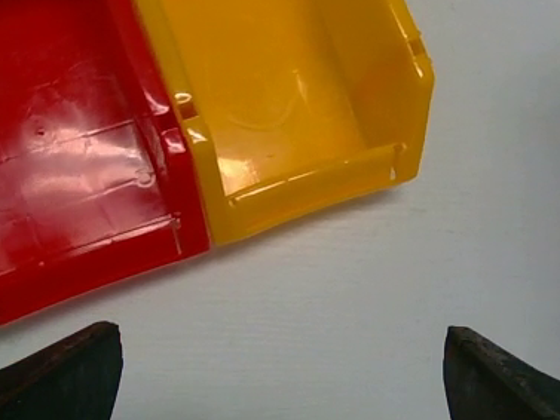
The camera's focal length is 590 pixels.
Prompt: Measure how far the yellow bin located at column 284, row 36 is from the gripper's fingertips.
Response: 242 mm

